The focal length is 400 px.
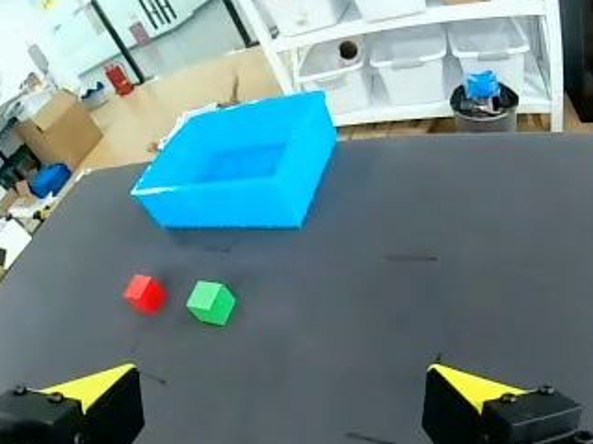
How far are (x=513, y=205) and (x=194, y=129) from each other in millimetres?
448

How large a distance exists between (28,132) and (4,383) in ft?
10.980

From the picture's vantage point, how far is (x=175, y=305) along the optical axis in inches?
15.99

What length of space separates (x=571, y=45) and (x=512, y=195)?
57.63 inches

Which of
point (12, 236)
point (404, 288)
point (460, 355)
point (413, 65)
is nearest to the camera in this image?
point (460, 355)

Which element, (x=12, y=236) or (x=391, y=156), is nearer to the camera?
(x=391, y=156)

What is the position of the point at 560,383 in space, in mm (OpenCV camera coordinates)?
(180, 109, 207)

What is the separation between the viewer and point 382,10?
3.937 ft

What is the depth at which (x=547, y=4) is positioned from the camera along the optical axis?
95.7 cm

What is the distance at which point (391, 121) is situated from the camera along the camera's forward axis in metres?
1.674

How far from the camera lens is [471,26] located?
1.365 metres

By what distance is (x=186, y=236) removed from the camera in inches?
18.97

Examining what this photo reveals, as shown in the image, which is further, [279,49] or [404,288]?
[279,49]

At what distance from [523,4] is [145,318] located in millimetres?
1383

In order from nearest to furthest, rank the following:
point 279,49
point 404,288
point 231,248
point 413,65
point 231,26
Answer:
point 404,288, point 231,248, point 413,65, point 279,49, point 231,26

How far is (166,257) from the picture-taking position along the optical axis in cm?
47.3

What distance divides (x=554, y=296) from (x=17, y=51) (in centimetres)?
555.5

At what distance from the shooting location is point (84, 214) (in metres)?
0.661

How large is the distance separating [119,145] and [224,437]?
3.089 metres

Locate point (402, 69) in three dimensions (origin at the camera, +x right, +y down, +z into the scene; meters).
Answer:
(0.409, -0.596, 1.413)

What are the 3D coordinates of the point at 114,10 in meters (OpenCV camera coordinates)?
(-1.995, -2.345, 3.536)

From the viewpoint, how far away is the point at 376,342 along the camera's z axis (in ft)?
0.958

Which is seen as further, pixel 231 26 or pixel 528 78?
pixel 231 26
